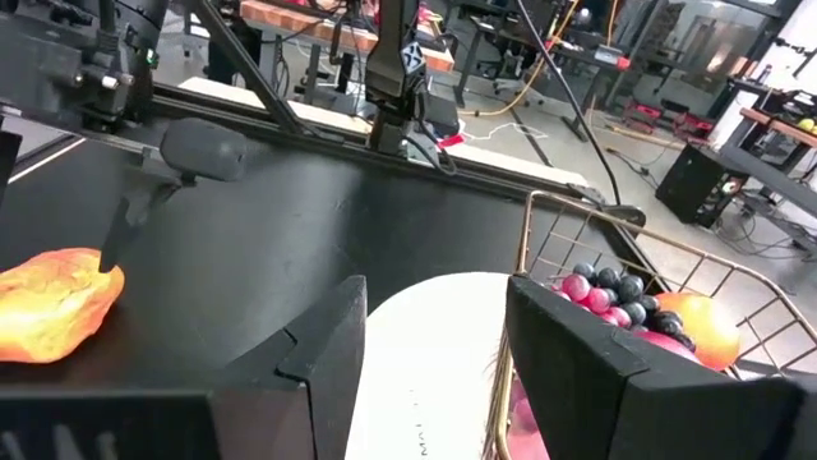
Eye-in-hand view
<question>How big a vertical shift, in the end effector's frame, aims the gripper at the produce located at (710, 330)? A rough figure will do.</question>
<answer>5 in down</answer>
